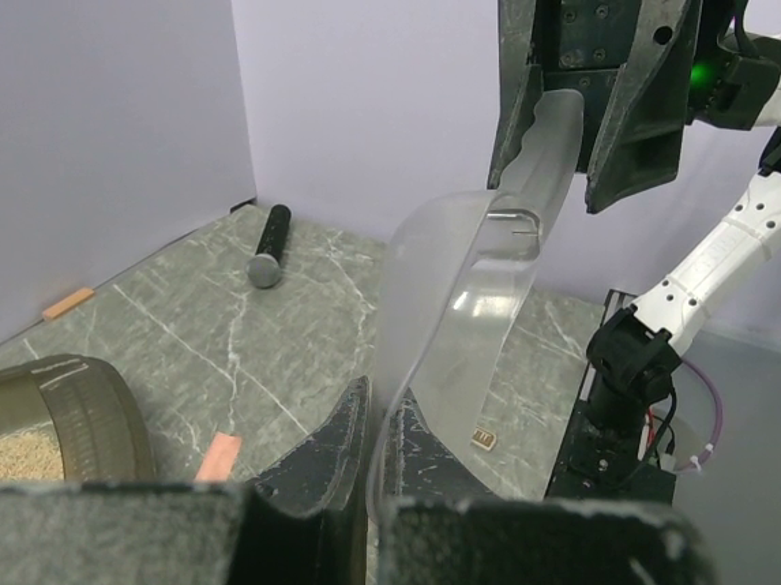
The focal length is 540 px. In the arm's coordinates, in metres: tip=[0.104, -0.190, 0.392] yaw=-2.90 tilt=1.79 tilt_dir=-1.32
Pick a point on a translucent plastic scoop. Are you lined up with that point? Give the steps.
Translucent plastic scoop: pixel (458, 272)
Going straight down, the gripper lands at: (386, 394)
Gap right in the picture: about 0.019 m
Gap up in the picture: about 0.021 m
Picture right, in the arm's axes = (cos(yaw), sin(yaw)) = (cos(-2.90), sin(-2.90)) = (-0.971, -0.239)
Picture up, in the arm's axes = (-sin(yaw), cos(yaw)) = (0.239, -0.971)
Move = gap right * picture right + gap up * picture up = 0.019 * (-0.971, -0.239) + 0.021 * (0.239, -0.971) = (-0.013, -0.025) m
Target = tip + move = (0.104, -0.190) + (-0.013, -0.025) = (0.091, -0.215) m
Length of the move = sqrt((-0.013)^2 + (-0.025)^2) = 0.028 m
Lined up (within 0.02 m)? 0.028 >= 0.02, so no
